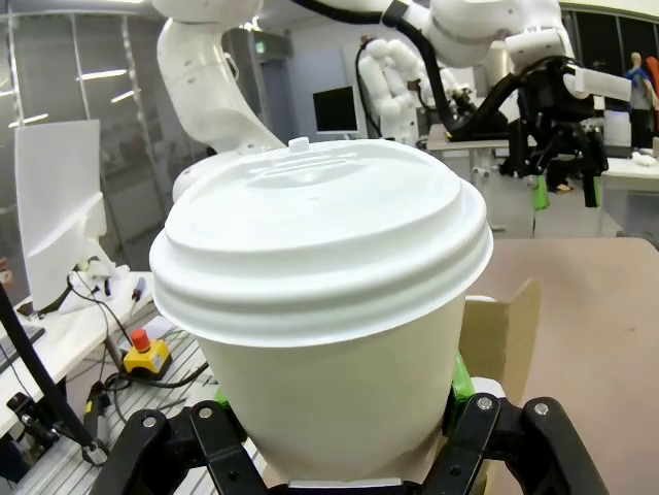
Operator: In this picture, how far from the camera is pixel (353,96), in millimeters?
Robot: 2684
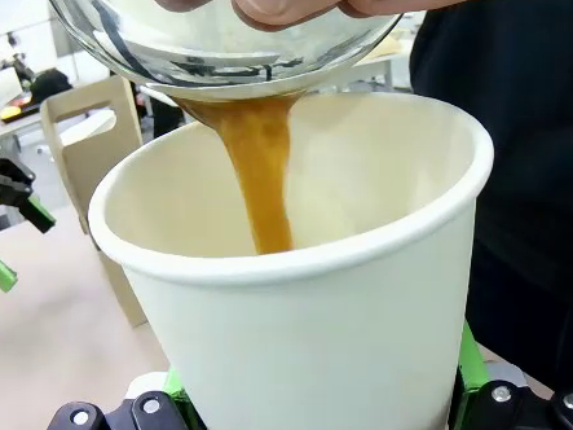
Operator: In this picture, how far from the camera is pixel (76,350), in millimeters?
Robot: 421
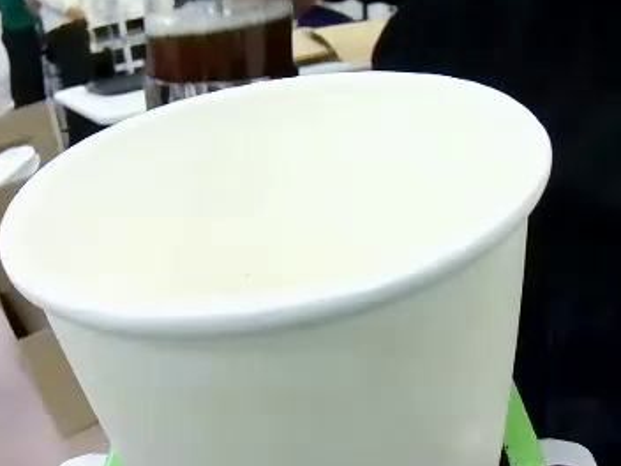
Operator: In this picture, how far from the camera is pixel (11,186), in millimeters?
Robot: 454
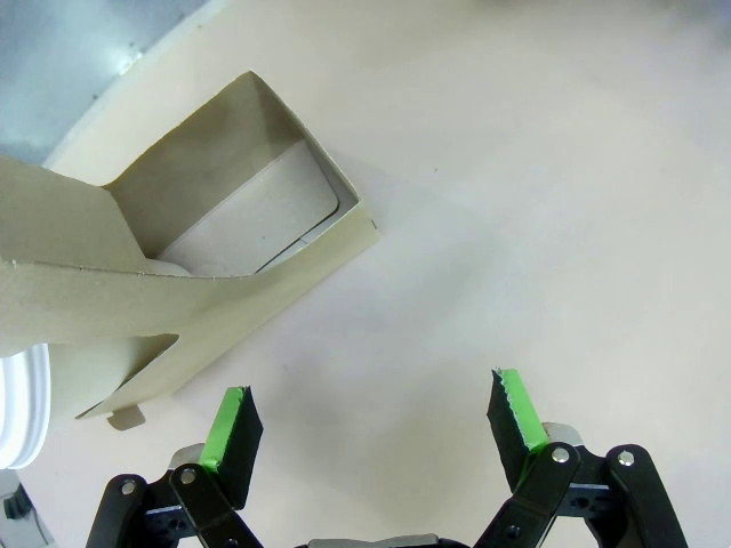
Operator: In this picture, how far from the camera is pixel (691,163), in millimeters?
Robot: 219
